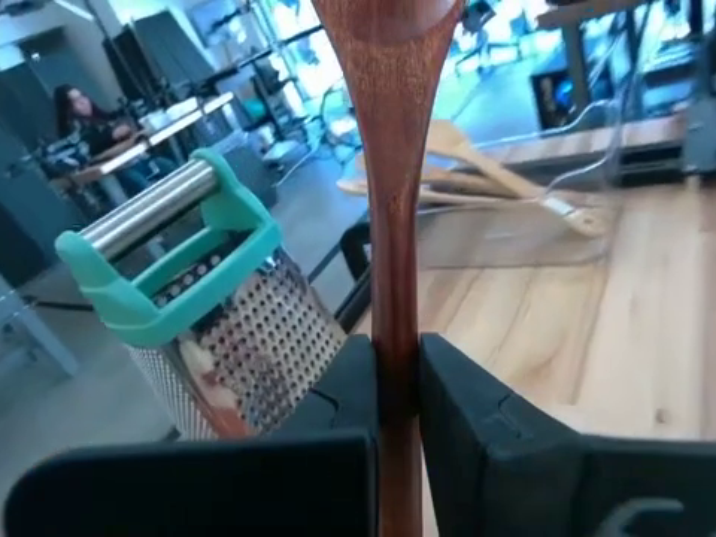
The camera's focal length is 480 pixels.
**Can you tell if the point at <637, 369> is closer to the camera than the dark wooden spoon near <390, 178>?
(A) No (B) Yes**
A

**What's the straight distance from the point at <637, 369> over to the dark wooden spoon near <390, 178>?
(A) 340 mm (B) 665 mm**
A

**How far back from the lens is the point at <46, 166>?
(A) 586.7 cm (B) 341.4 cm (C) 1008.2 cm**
B

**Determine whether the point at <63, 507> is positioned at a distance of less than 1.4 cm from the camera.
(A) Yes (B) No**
B

